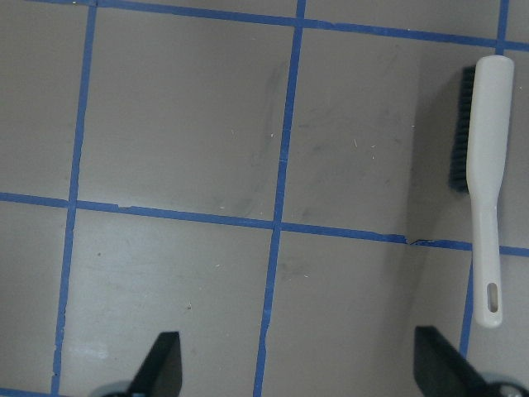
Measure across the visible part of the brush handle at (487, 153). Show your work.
Actual span ≈ 27.1 cm
Edge pixels: (480, 323), (492, 55)
Span in the image = √((492 − 480)² + (323 − 55)²) = 268 px
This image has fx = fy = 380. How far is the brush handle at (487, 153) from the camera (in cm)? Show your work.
Depth = focal length × actual span / span in the image = 380 × 27.1 / 268 = 38.4 cm
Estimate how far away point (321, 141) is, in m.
0.450
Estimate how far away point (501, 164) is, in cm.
40.0
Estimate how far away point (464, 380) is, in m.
0.110
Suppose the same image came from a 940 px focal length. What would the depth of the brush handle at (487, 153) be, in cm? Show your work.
Depth = focal length × actual span / span in the image = 940 × 27.1 / 268 = 95.1 cm
